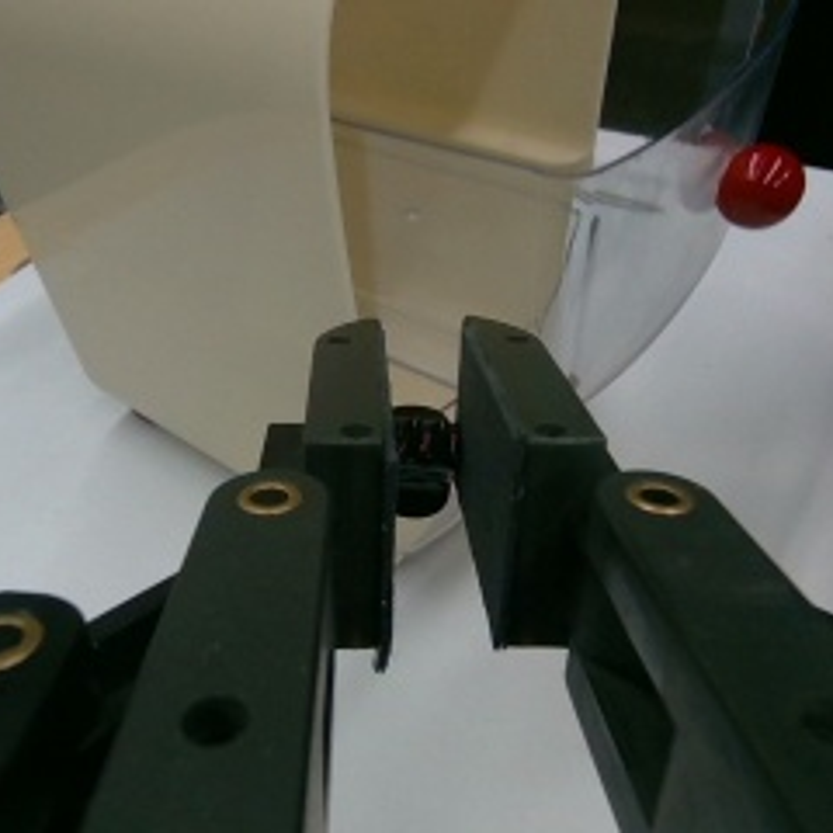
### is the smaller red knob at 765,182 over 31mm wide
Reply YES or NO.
NO

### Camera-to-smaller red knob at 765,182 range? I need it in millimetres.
153mm

